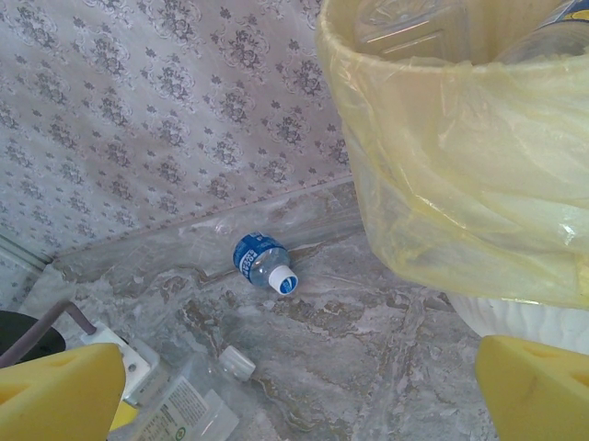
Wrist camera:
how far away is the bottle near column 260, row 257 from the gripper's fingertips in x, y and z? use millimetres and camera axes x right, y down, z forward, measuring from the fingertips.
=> -45, 11, 359
